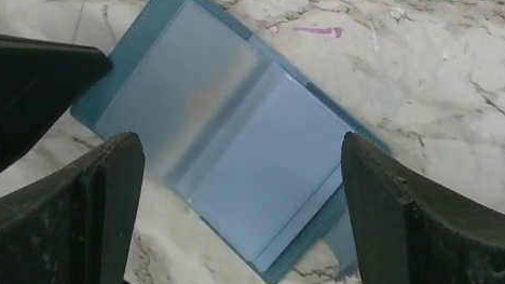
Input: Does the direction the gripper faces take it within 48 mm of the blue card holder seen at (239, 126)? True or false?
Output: False
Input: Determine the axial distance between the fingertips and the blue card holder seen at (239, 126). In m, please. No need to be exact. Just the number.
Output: 0.07
